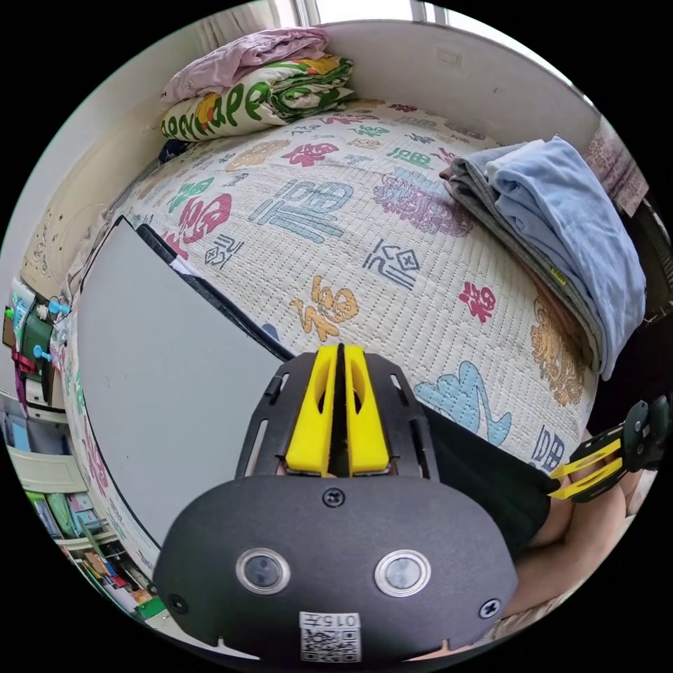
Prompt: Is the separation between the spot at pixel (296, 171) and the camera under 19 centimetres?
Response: no

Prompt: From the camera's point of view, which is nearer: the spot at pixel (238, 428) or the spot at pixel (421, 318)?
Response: the spot at pixel (238, 428)

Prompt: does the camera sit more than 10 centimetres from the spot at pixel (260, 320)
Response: yes

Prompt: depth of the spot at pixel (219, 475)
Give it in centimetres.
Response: 17.1 centimetres

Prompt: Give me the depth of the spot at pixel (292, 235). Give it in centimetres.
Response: 26.8 centimetres

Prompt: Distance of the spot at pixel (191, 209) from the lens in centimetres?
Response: 34.1 centimetres

